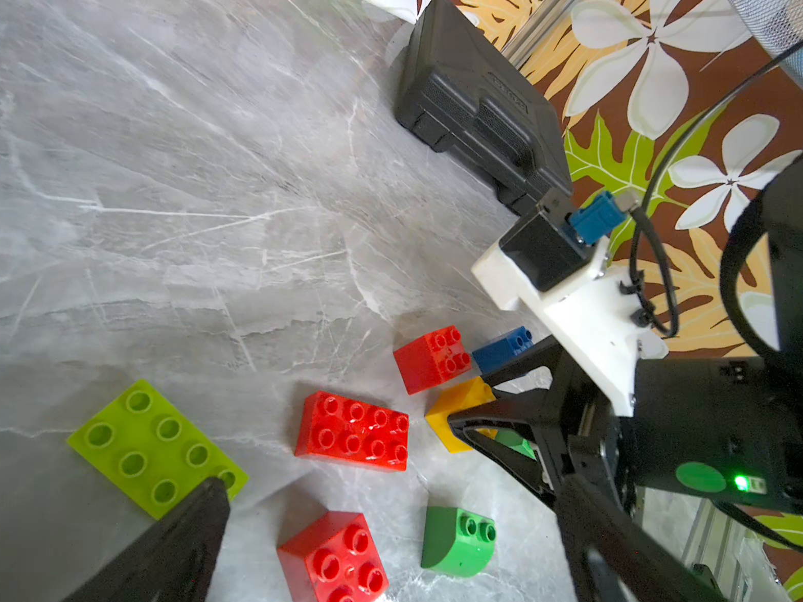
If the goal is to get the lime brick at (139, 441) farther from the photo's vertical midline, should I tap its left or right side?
Right.
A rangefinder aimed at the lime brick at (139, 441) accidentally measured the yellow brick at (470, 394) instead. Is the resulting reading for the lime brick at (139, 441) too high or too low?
Too high.
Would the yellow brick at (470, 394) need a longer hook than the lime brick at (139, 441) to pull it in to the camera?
Yes.
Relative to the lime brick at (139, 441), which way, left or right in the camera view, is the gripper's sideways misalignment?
Right.
